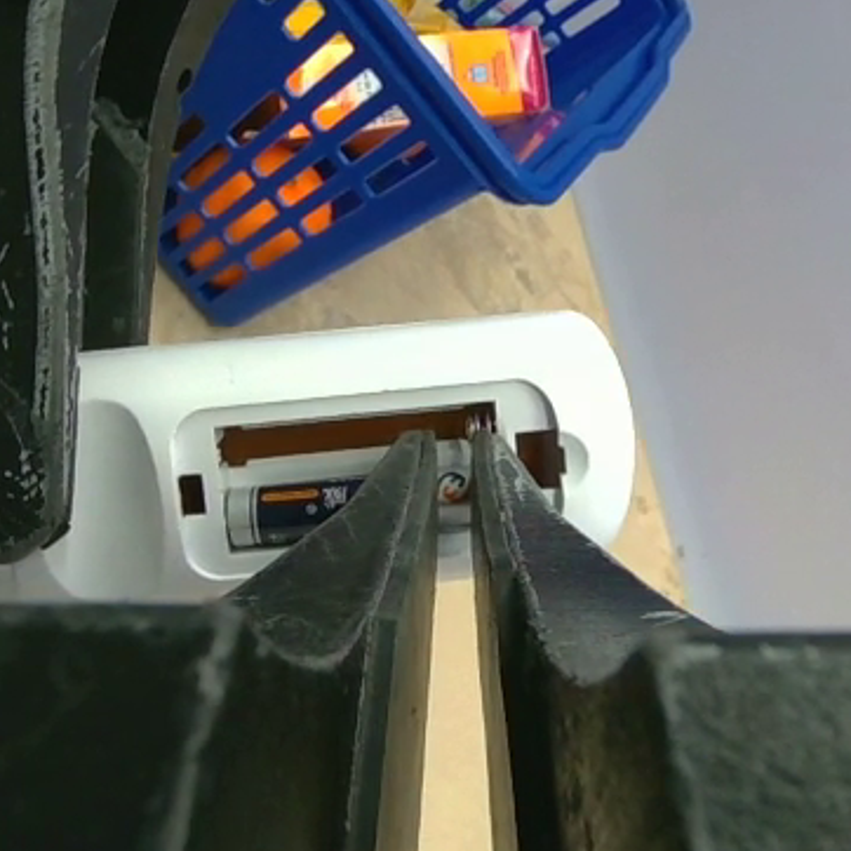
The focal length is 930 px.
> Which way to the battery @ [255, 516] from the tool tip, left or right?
left
